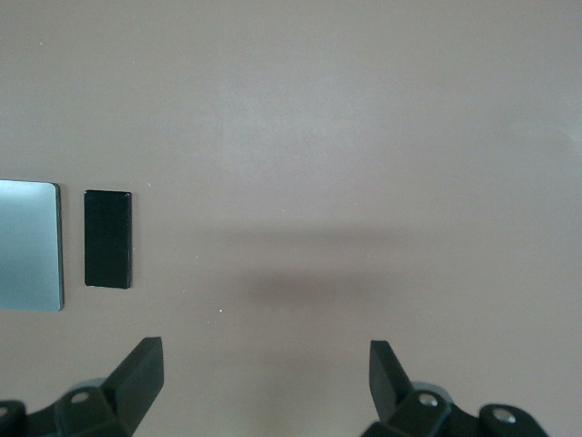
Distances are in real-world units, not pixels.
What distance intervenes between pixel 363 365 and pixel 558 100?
0.52m

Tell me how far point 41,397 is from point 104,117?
1.611ft

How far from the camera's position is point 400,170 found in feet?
1.80

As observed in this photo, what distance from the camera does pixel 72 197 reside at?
22.01 inches

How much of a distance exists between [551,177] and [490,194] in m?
0.10

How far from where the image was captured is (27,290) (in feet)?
1.88

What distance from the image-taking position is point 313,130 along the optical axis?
0.54 metres

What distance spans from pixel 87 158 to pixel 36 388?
16.06 inches

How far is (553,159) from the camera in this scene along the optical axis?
54.4cm

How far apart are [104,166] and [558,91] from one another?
28.01 inches

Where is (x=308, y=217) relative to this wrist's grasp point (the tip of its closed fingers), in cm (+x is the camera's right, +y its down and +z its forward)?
(3.5, -6.4, 39.5)

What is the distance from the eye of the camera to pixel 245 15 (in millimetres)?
519

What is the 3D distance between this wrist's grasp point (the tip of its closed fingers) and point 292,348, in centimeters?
45.3

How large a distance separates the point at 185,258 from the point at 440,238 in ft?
1.35

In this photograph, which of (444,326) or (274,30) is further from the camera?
(444,326)

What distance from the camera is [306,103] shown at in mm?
536

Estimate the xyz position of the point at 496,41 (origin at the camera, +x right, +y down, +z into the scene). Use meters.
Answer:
(0.303, -0.267, 0.521)

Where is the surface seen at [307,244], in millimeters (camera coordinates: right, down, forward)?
(23, 39, 565)

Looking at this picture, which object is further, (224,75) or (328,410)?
(328,410)

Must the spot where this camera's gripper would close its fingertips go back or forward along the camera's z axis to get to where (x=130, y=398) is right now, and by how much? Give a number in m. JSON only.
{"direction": "back", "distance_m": 0.043}

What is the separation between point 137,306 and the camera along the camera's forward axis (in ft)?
1.91

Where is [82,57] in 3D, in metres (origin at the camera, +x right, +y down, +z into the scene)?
(-0.321, -0.246, 0.529)

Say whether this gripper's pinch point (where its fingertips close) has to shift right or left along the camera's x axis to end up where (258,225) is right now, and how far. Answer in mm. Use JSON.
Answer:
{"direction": "left", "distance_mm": 44}

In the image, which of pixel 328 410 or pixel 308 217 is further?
pixel 328 410

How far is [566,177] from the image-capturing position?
0.55 meters
